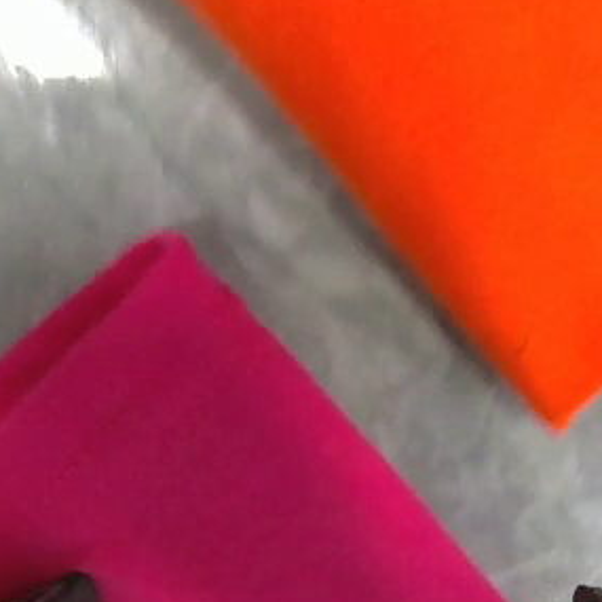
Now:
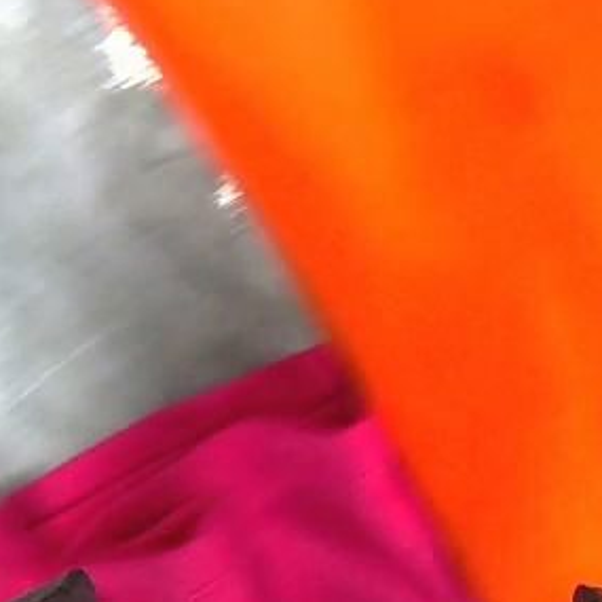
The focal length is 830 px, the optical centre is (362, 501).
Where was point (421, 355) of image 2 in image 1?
out of view
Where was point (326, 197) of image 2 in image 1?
out of view
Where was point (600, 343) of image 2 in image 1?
out of view
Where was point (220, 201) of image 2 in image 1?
out of view
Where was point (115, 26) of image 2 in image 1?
out of view
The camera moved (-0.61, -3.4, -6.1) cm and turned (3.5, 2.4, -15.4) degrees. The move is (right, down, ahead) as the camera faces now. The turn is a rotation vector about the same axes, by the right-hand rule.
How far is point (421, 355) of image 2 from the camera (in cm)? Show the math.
Match in image 1: out of view, so can't triangulate
Depth by eye ≈ 15.9 cm
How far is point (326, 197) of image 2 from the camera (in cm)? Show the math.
Match in image 1: out of view, so can't triangulate
Depth by eye ≈ 14.9 cm
